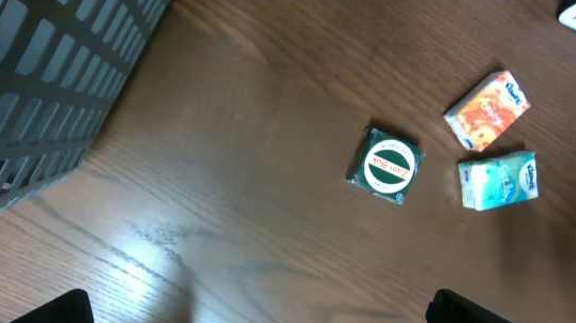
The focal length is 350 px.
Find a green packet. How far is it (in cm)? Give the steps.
Location: (498, 180)
Edges: (494, 158), (504, 204)
Span in the image = √((504 − 494)² + (204 − 158)²) = 47 px
Actual span ≈ 5.2 cm
Depth = focal length × actual span ÷ span in the image = 350 × 5.2 ÷ 47 = 38.7 cm
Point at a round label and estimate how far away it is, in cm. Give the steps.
Location: (389, 160)
Edges: (389, 139), (389, 193)
Span in the image = 193 − 139 = 54 px
Actual span ≈ 5.6 cm
Depth = focal length × actual span ÷ span in the image = 350 × 5.6 ÷ 54 = 36.3 cm
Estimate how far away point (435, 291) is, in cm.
41.4
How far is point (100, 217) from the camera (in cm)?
37.0
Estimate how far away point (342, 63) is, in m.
0.371
